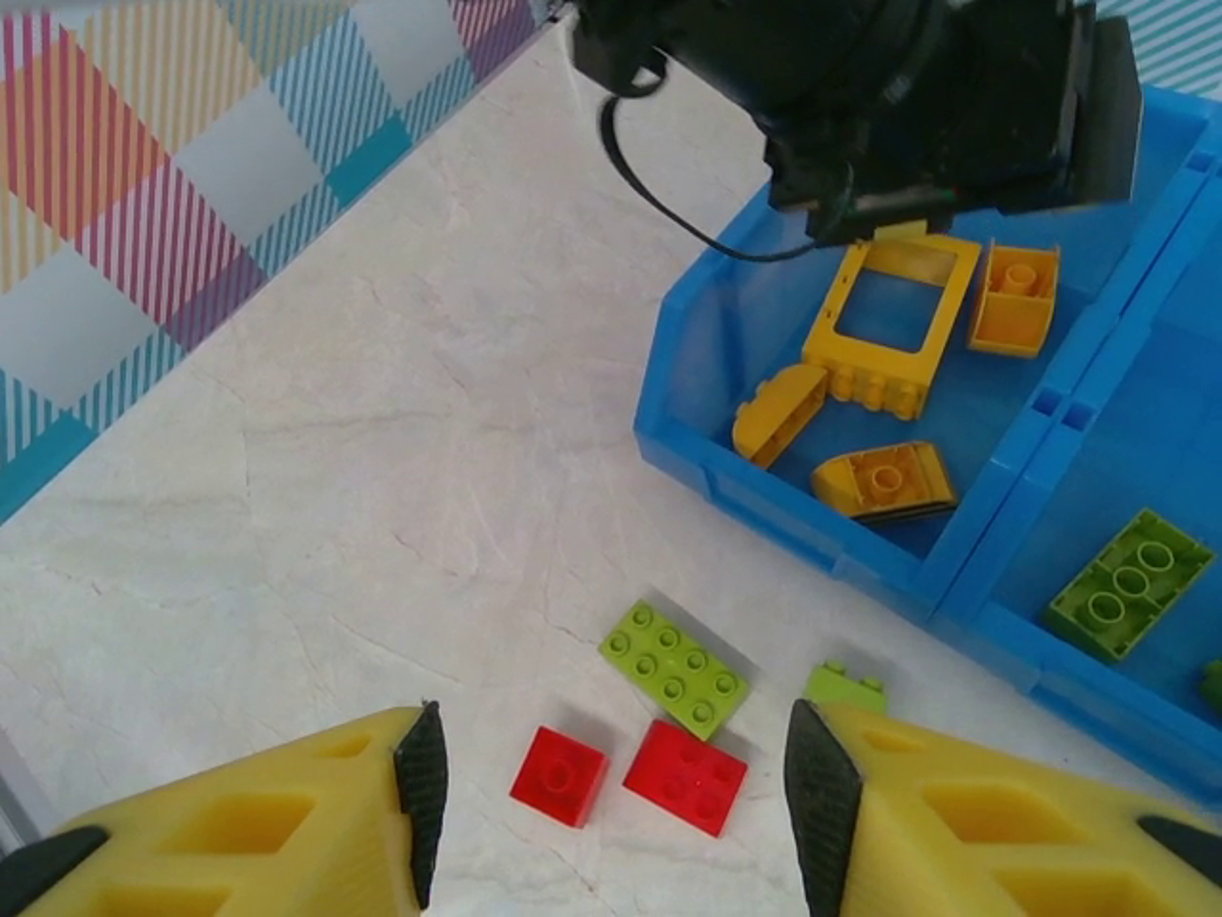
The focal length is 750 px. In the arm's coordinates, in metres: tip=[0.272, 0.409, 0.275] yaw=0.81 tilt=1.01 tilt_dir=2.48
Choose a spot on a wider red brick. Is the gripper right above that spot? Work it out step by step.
Wider red brick: at (686, 774)
Going straight down, the gripper lands at: (713, 863)
Error right in the picture ≈ -0.009 m
Error up in the picture ≈ 0.033 m
Picture right, in the arm's axes = (cos(yaw), sin(yaw)) = (cos(0.81), sin(0.81)) = (0.689, 0.724)
Picture up, in the arm's axes = (-sin(yaw), cos(yaw)) = (-0.724, 0.689)
Move = error right × picture right + error up × picture up = -0.009 × (0.689, 0.724) + 0.033 × (-0.724, 0.689) = (-0.030, 0.016) m
New position = tip + move = (0.272, 0.409) + (-0.030, 0.016) = (0.242, 0.425) m
Length of the move = √((-0.030)² + 0.016²) = 0.034 m
Lined up (within 0.02 m)? 0.034 ≥ 0.02, so no
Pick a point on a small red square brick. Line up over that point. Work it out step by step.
Small red square brick: at (560, 774)
Going straight down, the gripper lands at: (713, 863)
Error right in the picture ≈ -0.062 m
Error up in the picture ≈ 0.033 m
Picture right, in the arm's axes = (cos(yaw), sin(yaw)) = (cos(0.81), sin(0.81)) = (0.689, 0.724)
Picture up, in the arm's axes = (-sin(yaw), cos(yaw)) = (-0.724, 0.689)
Move = error right × picture right + error up × picture up = -0.062 × (0.689, 0.724) + 0.033 × (-0.724, 0.689) = (-0.067, -0.022) m
New position = tip + move = (0.272, 0.409) + (-0.067, -0.022) = (0.205, 0.387) m
Length of the move = √((-0.067)² + (-0.022)²) = 0.071 m
Lined up to begin with (within 0.02 m)? 0.071 ≥ 0.02, so no
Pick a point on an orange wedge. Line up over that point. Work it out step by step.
Orange wedge: at (883, 478)
Going straight down, the gripper lands at: (713, 863)
Error right in the picture ≈ 0.093 m
Error up in the picture ≈ 0.159 m
Picture right, in the arm's axes = (cos(yaw), sin(yaw)) = (cos(0.81), sin(0.81)) = (0.689, 0.724)
Picture up, in the arm's axes = (-sin(yaw), cos(yaw)) = (-0.724, 0.689)
Move = error right × picture right + error up × picture up = 0.093 × (0.689, 0.724) + 0.159 × (-0.724, 0.689) = (-0.051, 0.177) m
New position = tip + move = (0.272, 0.409) + (-0.051, 0.177) = (0.221, 0.586) m
Length of the move = √((-0.051)² + 0.177²) = 0.184 m
Lined up to begin with (within 0.02 m)? 0.184 ≥ 0.02, so no
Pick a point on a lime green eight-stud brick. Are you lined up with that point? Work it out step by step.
Lime green eight-stud brick: at (673, 665)
Going straight down, the gripper lands at: (713, 863)
Error right in the picture ≈ -0.012 m
Error up in the picture ≈ 0.077 m
Picture right, in the arm's axes = (cos(yaw), sin(yaw)) = (cos(0.81), sin(0.81)) = (0.689, 0.724)
Picture up, in the arm's axes = (-sin(yaw), cos(yaw)) = (-0.724, 0.689)
Move = error right × picture right + error up × picture up = -0.012 × (0.689, 0.724) + 0.077 × (-0.724, 0.689) = (-0.064, 0.044) m
New position = tip + move = (0.272, 0.409) + (-0.064, 0.044) = (0.208, 0.453) m
Length of the move = √((-0.064)² + 0.044²) = 0.078 m
Lined up (within 0.02 m)? 0.078 ≥ 0.02, so no
